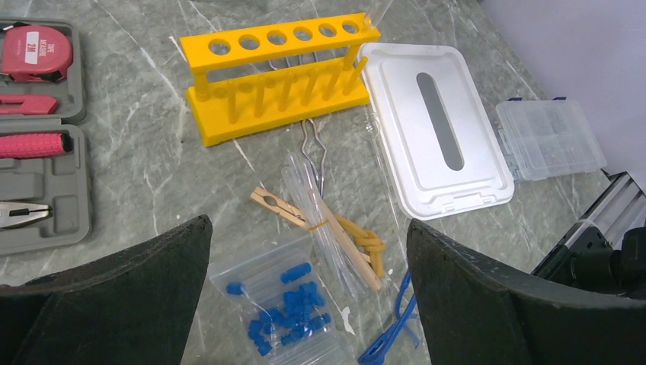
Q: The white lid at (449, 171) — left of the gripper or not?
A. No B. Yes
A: A
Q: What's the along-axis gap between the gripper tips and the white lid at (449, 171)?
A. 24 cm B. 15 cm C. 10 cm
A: A
